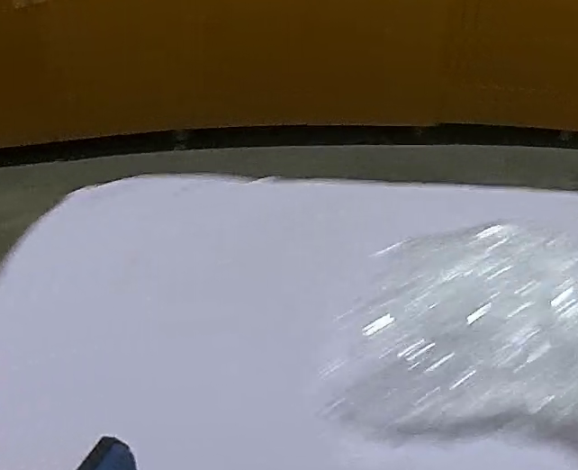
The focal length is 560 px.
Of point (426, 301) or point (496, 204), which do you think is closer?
point (426, 301)

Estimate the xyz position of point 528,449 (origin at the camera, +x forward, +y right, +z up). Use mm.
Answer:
(186, 91, -82)

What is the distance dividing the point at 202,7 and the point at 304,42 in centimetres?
28.6

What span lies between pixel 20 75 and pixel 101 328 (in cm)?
141.9

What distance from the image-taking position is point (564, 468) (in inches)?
6.94

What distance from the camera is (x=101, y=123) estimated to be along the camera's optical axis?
1.502 metres

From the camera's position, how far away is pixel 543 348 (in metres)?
0.182

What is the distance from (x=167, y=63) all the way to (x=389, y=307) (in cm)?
135.9

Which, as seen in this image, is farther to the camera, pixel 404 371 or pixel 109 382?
pixel 109 382

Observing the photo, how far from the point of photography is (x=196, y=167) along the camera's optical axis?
4.925 feet

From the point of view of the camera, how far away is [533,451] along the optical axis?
0.185 m

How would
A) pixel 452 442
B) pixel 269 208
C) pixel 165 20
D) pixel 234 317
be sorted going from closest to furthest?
pixel 452 442 → pixel 234 317 → pixel 269 208 → pixel 165 20

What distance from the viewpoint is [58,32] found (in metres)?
1.342

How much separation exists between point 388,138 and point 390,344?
1479 mm

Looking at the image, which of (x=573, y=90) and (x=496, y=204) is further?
(x=573, y=90)

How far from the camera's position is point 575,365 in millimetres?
176

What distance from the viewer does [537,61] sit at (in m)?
1.421

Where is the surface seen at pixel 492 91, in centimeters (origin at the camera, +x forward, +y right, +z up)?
(147.9, 57.2, 42.5)

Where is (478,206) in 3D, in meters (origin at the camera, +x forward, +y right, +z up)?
(0.342, 0.121, 0.020)

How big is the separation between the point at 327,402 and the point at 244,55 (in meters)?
1.329

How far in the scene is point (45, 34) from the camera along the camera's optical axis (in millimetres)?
1340

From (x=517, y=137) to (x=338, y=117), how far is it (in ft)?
1.929

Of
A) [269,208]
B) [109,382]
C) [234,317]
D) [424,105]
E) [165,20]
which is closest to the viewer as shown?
[109,382]
